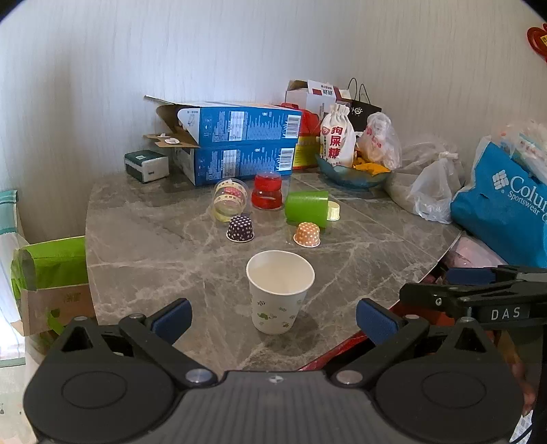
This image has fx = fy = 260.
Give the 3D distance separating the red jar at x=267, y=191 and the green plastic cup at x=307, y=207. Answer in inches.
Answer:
roughly 3.9 inches
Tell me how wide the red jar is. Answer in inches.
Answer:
roughly 2.5 inches
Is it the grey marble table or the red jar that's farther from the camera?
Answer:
the red jar
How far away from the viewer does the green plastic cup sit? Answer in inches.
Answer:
roughly 18.8 inches
